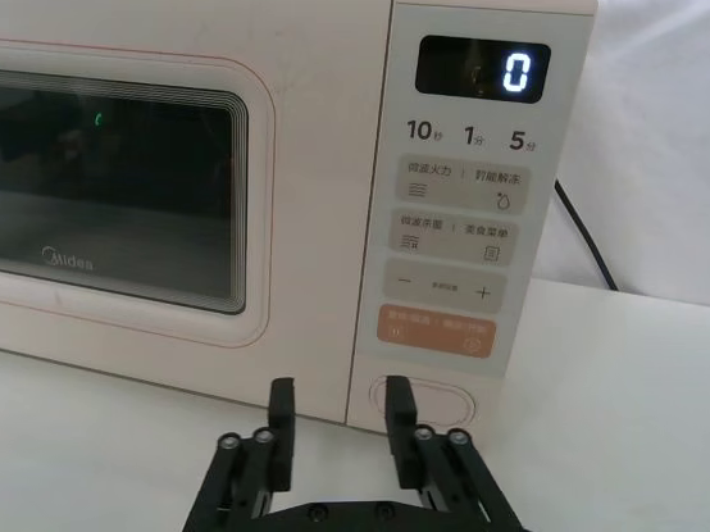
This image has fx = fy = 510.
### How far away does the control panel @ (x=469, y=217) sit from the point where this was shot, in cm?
roughly 23.7 cm

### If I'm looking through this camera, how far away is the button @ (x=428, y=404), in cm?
roughly 28.0 cm

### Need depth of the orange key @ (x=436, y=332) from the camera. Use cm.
roughly 26.3 cm

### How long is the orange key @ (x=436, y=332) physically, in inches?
roughly 2.3 in

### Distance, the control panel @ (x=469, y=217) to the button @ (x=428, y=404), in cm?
roughly 11.2 cm

